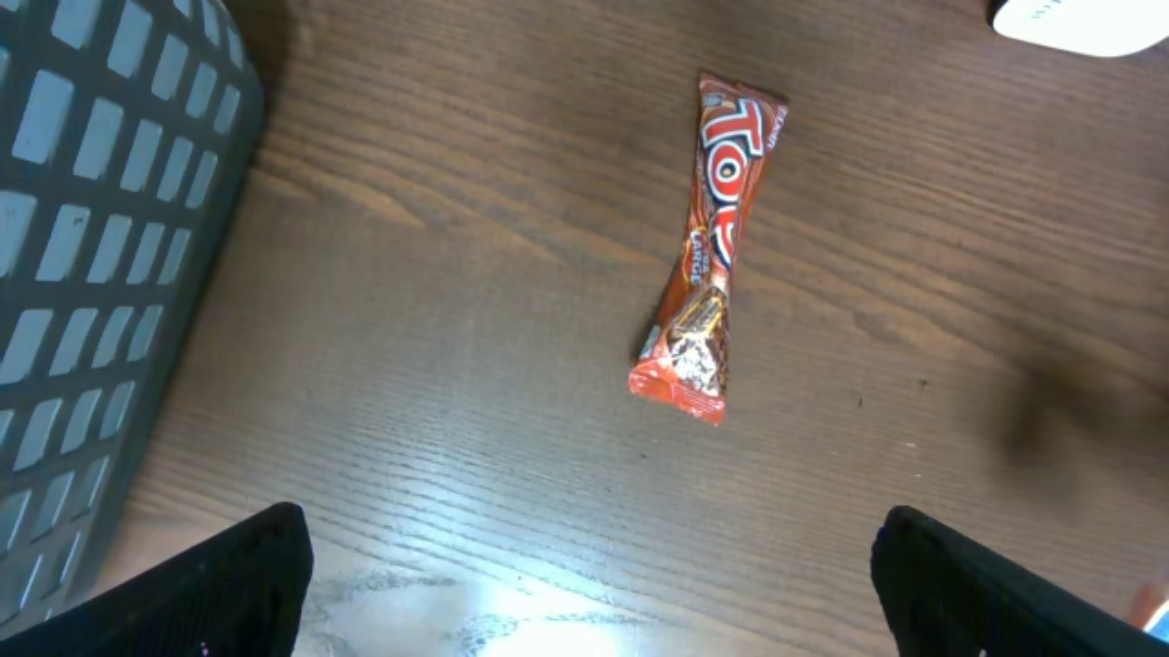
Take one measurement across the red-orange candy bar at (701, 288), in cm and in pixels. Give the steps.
Real size ≈ 16.9 cm
Opposite edges: (674, 403), (749, 89)
Apparent size = √((749 − 674)² + (403 − 89)²) = 323 px
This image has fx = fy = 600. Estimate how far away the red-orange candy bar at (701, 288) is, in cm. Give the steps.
Depth = focal length × real size ÷ apparent size = 600 × 16.9 ÷ 323 = 31.4 cm
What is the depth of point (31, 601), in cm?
25.3
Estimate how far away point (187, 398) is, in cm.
31.6
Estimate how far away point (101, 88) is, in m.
0.188
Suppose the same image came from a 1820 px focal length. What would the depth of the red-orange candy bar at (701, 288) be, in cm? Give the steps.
Depth = focal length × real size ÷ apparent size = 1820 × 16.9 ÷ 323 = 95.2 cm
